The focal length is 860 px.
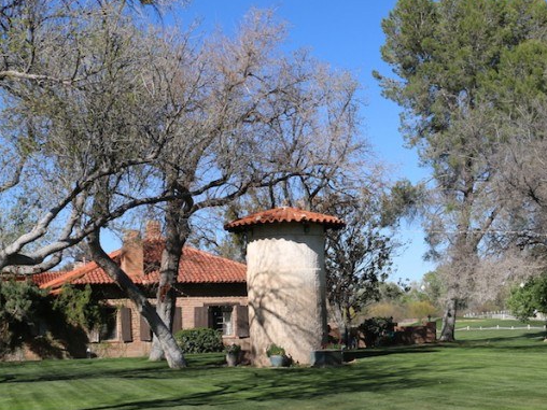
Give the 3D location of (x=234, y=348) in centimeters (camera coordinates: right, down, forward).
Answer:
(-126, 470, 2841)

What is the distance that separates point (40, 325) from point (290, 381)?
73.8ft

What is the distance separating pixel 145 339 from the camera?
4139 centimetres

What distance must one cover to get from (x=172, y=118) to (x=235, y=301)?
26.7 metres

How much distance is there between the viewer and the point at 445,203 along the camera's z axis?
42826 mm

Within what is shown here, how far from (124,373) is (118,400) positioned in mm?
9022

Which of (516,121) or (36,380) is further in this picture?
(516,121)

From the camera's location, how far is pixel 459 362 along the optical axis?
2673 cm

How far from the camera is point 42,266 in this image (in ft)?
58.8

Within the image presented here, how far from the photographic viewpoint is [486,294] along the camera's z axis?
3442 centimetres

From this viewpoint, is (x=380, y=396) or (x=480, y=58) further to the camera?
(x=480, y=58)

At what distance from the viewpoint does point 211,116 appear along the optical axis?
79.0 feet

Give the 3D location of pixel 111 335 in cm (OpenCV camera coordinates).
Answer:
(-754, 614, 4149)

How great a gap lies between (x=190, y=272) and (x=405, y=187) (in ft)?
37.4

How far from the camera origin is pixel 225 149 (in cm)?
2818

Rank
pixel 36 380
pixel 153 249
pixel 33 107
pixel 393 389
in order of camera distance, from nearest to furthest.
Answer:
pixel 33 107 → pixel 393 389 → pixel 36 380 → pixel 153 249

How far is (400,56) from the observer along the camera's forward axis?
159 ft

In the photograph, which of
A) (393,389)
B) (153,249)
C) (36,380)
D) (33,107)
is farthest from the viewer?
(153,249)

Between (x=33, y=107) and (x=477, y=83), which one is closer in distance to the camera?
(x=33, y=107)

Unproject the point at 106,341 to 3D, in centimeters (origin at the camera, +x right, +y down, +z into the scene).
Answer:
(-771, 638, 4110)

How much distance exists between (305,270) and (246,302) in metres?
15.8

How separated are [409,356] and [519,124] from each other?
45.2 feet

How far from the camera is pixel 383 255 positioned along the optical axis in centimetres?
3985
